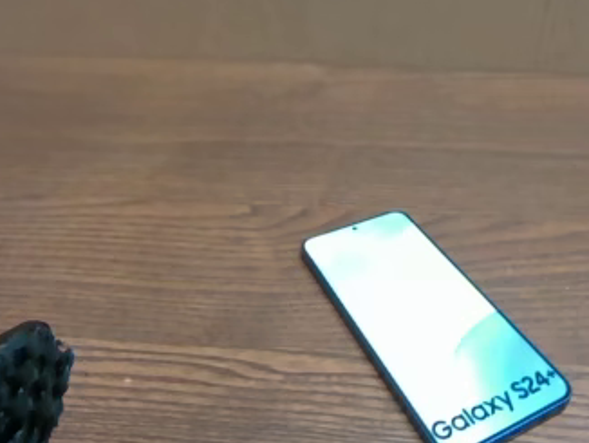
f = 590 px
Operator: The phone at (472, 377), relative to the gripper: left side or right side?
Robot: right
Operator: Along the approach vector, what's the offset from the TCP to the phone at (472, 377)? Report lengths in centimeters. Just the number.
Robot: 13.2
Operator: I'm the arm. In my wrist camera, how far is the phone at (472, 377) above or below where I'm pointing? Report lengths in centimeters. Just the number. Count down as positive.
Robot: 15.2
